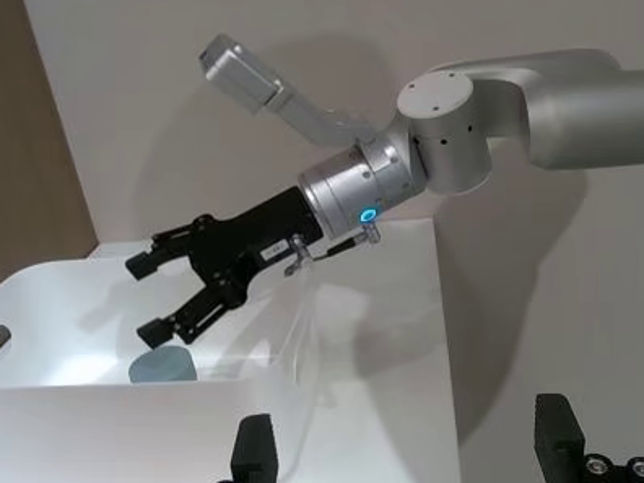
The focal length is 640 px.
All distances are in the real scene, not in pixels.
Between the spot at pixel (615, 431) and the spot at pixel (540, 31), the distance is 688 mm.
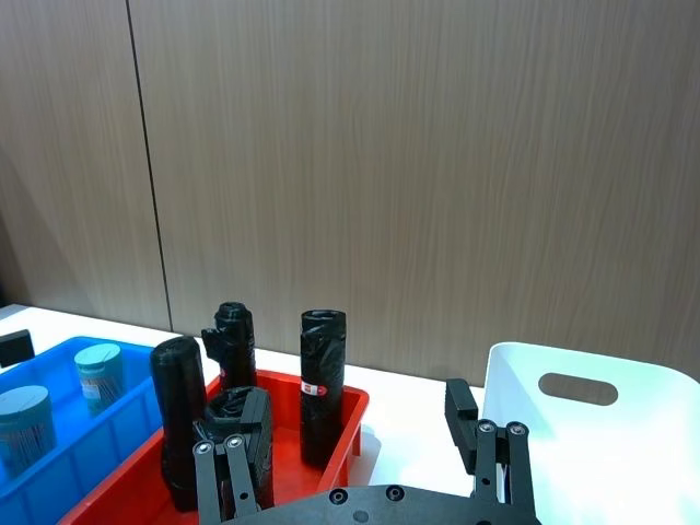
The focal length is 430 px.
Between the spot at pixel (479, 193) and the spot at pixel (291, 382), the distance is 316 mm.
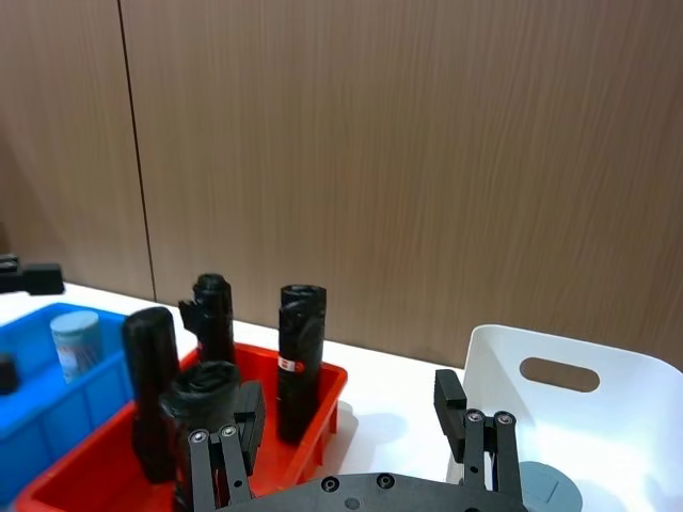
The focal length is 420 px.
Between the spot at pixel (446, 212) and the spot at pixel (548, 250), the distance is 127 mm.
